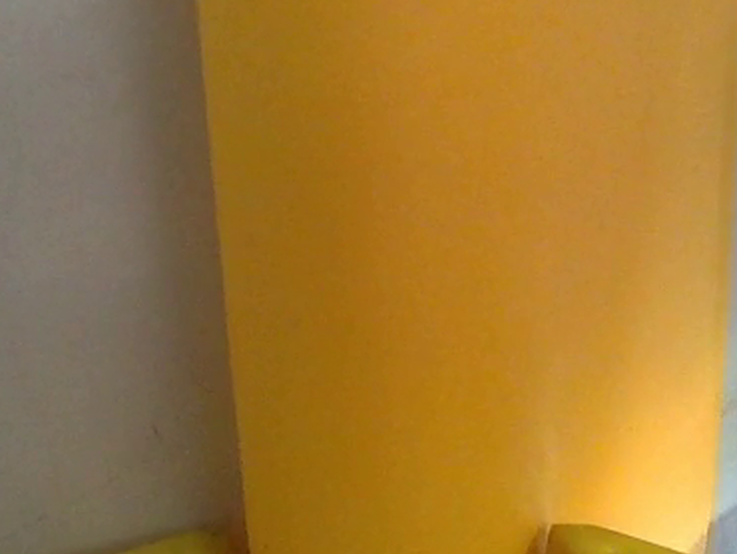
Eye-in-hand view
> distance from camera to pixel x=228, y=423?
90 mm
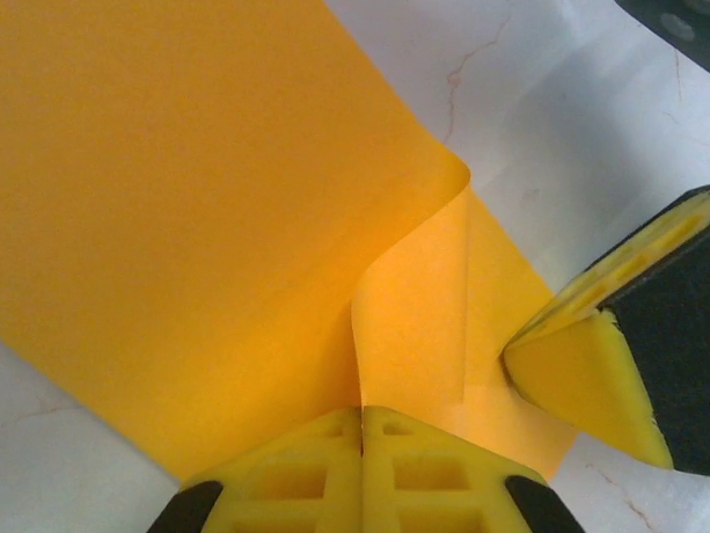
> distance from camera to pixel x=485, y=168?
127 mm
